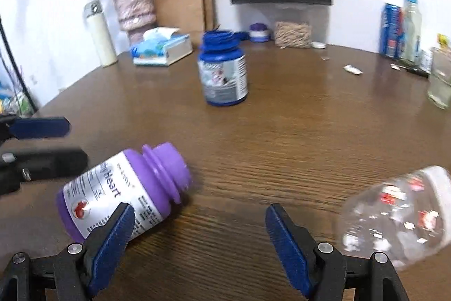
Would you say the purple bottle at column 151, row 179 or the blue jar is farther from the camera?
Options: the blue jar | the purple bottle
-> the blue jar
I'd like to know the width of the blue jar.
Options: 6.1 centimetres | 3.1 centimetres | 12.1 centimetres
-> 6.1 centimetres
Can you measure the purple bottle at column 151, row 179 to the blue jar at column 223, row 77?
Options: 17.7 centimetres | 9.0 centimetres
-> 17.7 centimetres
